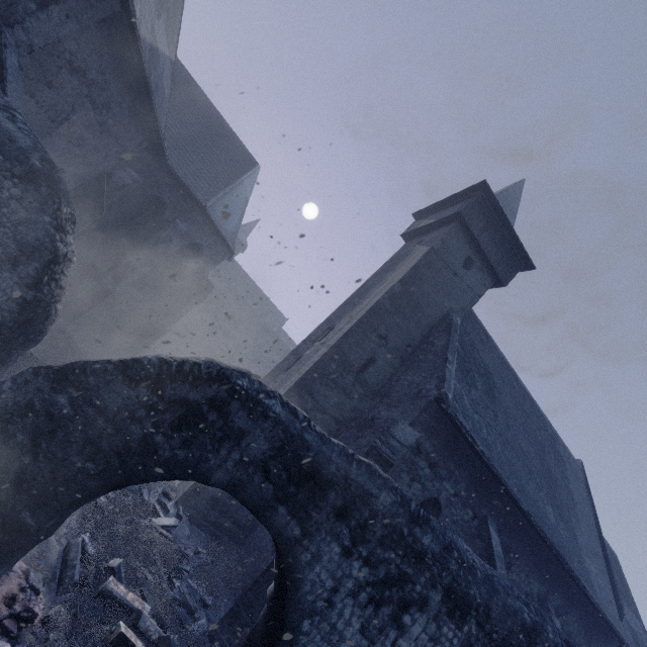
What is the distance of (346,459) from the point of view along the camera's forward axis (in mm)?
4238

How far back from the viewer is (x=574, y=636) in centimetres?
1151

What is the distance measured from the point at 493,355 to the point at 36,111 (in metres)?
17.4

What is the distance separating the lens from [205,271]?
16.4 m

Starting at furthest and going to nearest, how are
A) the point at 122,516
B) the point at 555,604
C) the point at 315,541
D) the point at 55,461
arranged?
1. the point at 555,604
2. the point at 122,516
3. the point at 315,541
4. the point at 55,461

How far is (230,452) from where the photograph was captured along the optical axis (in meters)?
3.74

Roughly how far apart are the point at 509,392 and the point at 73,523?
595 inches

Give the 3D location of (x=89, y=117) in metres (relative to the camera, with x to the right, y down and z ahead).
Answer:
(-6.45, -5.67, 8.91)

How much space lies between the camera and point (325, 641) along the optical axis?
12.9 ft

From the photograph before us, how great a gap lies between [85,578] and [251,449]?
391 centimetres

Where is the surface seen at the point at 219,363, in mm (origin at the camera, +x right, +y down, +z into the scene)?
(-1272, 490, 3973)

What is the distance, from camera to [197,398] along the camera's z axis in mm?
3676

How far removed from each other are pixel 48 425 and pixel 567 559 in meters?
15.4

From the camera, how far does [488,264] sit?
43.5ft

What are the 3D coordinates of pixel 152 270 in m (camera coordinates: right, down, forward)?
(-8.00, -2.48, 15.11)

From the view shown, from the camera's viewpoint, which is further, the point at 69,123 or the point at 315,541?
the point at 69,123

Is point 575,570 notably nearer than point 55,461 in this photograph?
No

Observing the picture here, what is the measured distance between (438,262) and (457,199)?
145 inches

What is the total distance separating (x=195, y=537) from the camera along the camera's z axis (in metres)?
8.82

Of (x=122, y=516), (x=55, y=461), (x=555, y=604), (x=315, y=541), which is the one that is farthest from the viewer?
(x=555, y=604)

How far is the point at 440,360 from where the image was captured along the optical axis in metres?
10.5

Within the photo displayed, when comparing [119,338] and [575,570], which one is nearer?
[575,570]

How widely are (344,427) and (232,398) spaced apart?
306 inches
